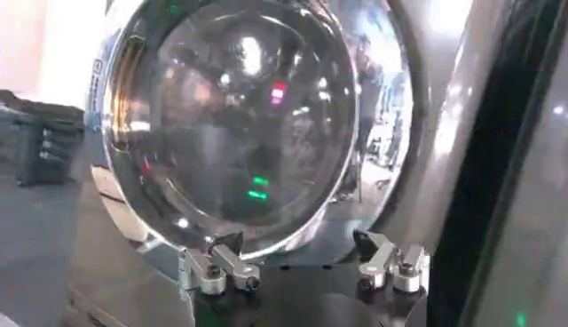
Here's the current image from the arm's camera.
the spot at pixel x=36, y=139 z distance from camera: 1.34 m.
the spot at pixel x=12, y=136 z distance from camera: 1.31 m.
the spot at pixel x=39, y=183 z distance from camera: 1.44 m.
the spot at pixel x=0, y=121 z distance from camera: 1.30 m.
